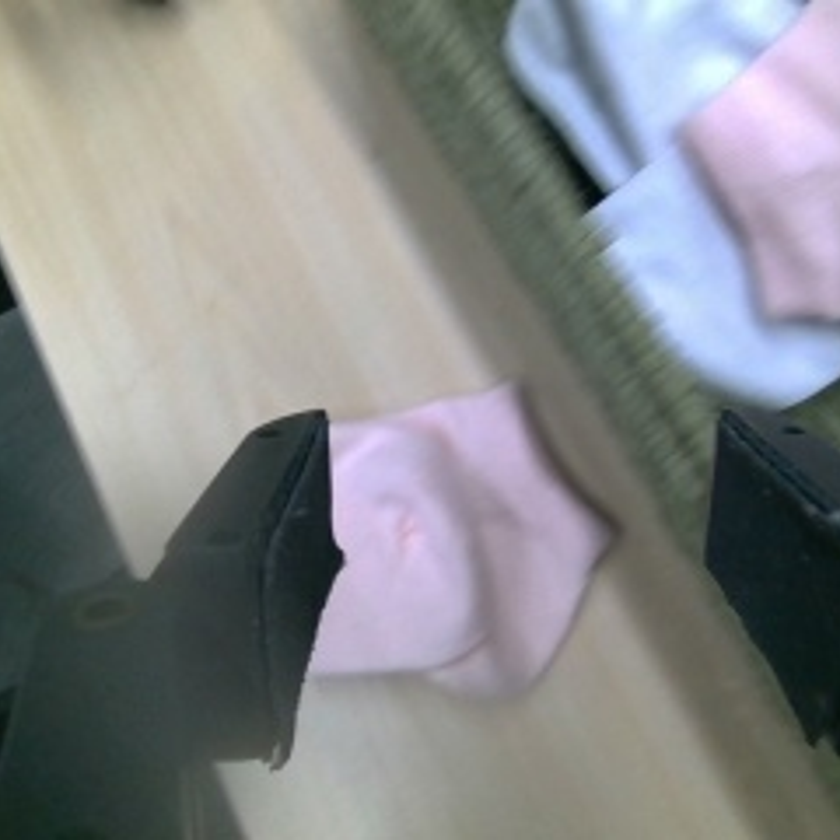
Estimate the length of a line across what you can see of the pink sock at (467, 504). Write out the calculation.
True span ≈ 9.7 cm
Endpoints: (451, 688), (477, 392)
Span in pixels = √((477 - 451)² + (688 - 392)²) = 297 px
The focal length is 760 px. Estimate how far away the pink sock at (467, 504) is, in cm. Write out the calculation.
Depth = focal length × true span / span in pixels = 760 × 9.7 / 297 = 24.8 cm
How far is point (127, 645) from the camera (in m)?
0.063
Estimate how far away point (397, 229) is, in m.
0.267
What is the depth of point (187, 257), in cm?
28.4
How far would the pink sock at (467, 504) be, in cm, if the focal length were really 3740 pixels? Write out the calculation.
Depth = focal length × true span / span in pixels = 3740 × 9.7 / 297 = 122.1 cm
